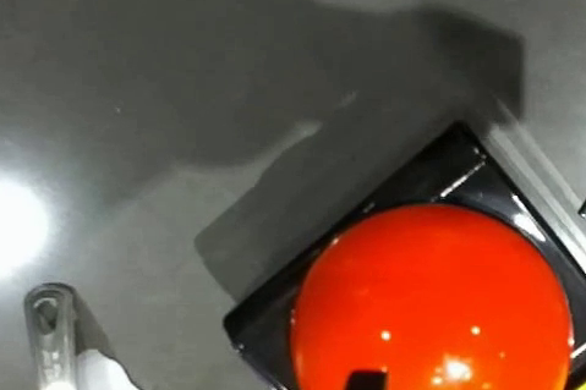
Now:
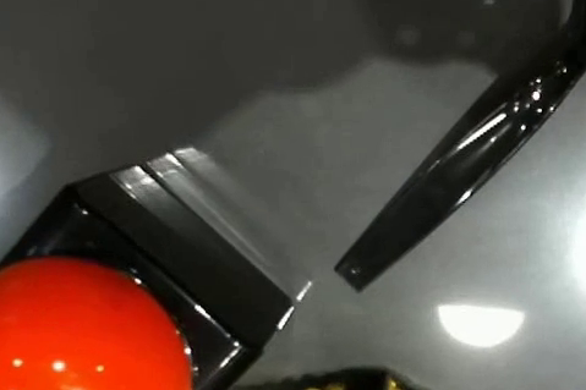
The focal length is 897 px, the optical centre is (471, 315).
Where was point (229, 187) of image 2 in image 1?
hidden
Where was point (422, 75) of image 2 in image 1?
out of view
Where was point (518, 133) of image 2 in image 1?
out of view
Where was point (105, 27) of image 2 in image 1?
out of view
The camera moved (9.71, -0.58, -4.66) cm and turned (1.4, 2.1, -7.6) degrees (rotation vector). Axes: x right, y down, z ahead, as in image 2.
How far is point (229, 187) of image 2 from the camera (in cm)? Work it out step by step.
In image 1: hidden, so can't triangulate
Depth ≈ 40.2 cm
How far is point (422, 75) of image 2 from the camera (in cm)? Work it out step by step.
In image 1: out of view, so can't triangulate
Depth ≈ 38.8 cm
